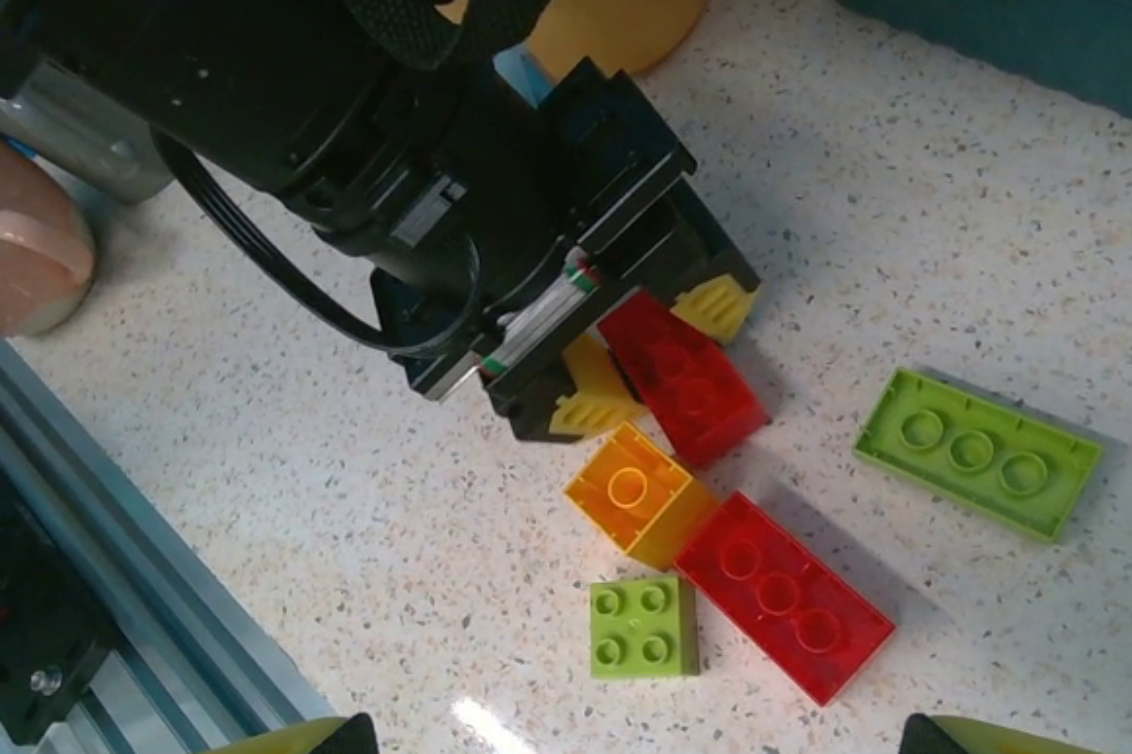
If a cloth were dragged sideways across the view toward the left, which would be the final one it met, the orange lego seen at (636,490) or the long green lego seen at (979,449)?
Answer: the orange lego
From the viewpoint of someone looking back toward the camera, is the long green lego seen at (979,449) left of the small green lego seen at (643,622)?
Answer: yes
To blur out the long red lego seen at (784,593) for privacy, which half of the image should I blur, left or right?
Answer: right
